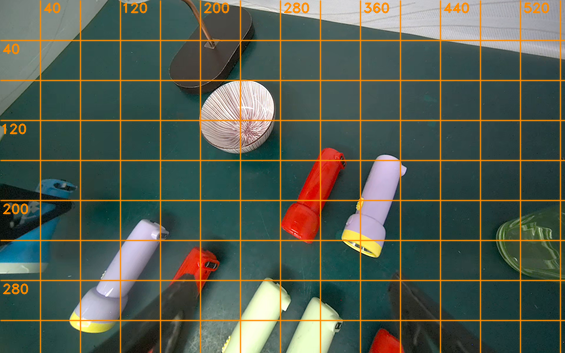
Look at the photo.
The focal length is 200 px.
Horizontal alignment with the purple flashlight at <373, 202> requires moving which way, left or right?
right
